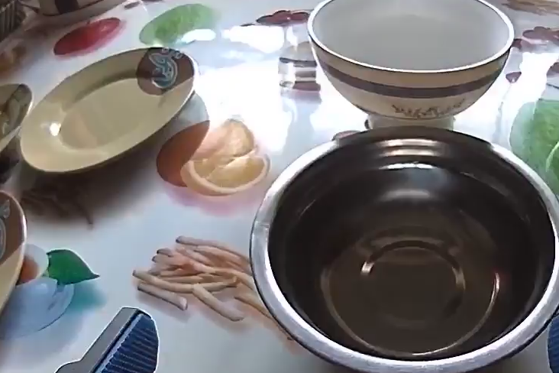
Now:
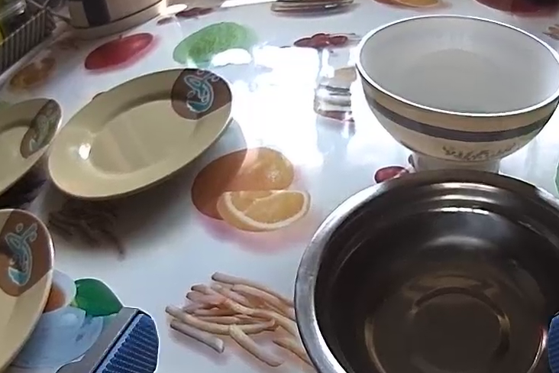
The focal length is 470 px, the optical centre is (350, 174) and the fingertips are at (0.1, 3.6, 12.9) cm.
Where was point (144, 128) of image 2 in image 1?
[111, 105]
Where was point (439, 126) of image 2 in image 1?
[388, 84]
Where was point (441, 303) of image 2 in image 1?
[396, 253]
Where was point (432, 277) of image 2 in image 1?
[386, 229]
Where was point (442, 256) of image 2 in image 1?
[395, 209]
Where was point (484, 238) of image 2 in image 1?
[436, 191]
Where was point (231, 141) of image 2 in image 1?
[194, 112]
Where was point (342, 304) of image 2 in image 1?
[298, 258]
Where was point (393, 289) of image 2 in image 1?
[349, 242]
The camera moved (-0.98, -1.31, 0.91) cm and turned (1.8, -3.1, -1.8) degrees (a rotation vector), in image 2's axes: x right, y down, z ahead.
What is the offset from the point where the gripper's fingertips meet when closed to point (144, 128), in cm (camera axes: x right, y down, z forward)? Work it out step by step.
Match in image 1: (111, 105)
Lens distortion: too large to triangulate
Estimated depth ≈ 32.6 cm
Right of the camera ≈ -15.4 cm
Down from the camera ≈ -3.4 cm
Offset = (right, down, depth) - fingertips = (-15.4, -3.4, 32.6) - (0.1, 3.6, 12.9) = (-15.5, -7.0, 19.7) cm
Between the fingers? no
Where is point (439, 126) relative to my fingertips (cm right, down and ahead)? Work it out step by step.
Match in image 1: (388, 84)
Lens distortion: small
With the camera's turn undone = (388, 84) rotated by (-1.8, 3.1, 1.8) degrees = (416, 100)
Shift in y = 100 - 126 = -26 px
Pixels from centre = 100 - 174 = -74 px
Depth = (focal length * move down - pixels from centre * move ahead) / shift = (470 * (-1.31) - (-74) * 0.91) / (-26) = (-615.7 - (-67.34)) / (-26) = -548.36 / (-26) = 21.1 cm
Right of the camera = (x - centre x) * depth / focal length = (439 - 350) * 21.1 / 470 = 4.0 cm
Down from the camera = (y - centre y) * depth / focal length = (126 - 174) * 21.1 / 470 = -2.2 cm
Offset = (right, down, depth) - fingertips = (4.0, -2.2, 21.1) - (0.1, 3.6, 12.9) = (3.9, -5.8, 8.2) cm
Between the fingers? no
